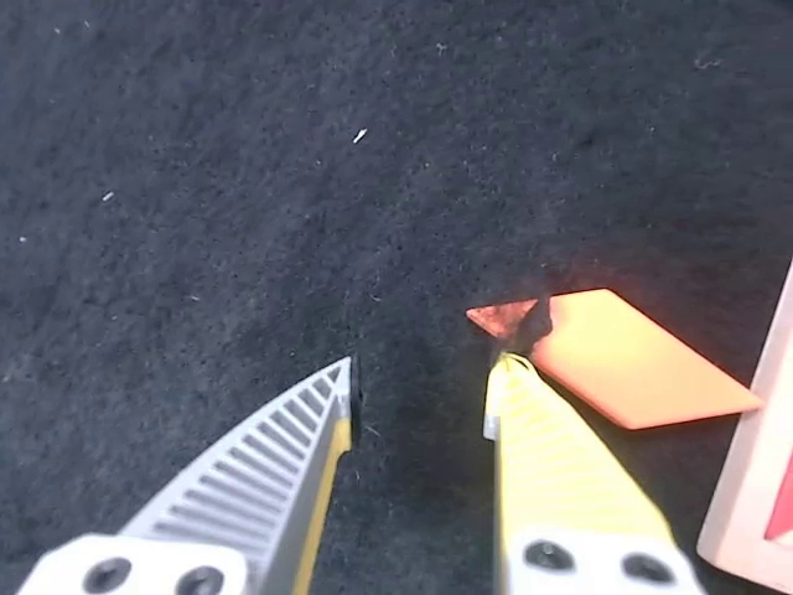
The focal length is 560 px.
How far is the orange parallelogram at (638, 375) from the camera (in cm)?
14.0
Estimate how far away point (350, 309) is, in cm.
14.3
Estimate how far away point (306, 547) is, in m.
0.09
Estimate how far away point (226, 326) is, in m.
0.14
